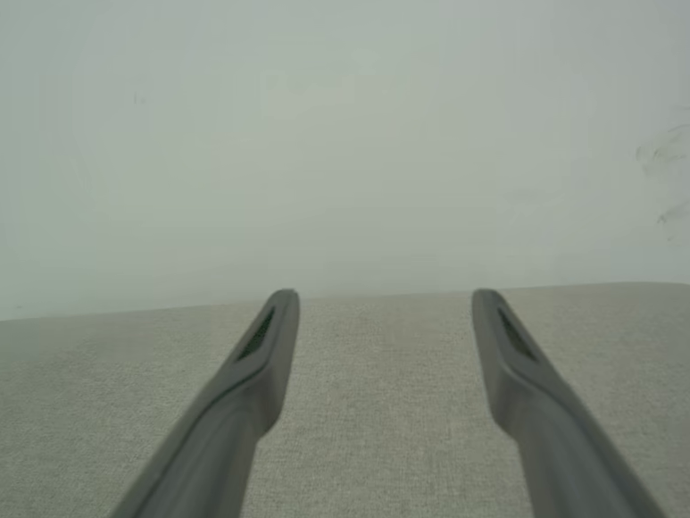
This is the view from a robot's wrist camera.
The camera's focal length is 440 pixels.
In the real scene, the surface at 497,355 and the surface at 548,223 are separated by 61 cm, point to point.
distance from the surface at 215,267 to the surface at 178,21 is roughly 36 cm
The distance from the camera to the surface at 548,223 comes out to 63 cm.
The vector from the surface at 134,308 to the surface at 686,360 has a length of 82 cm.
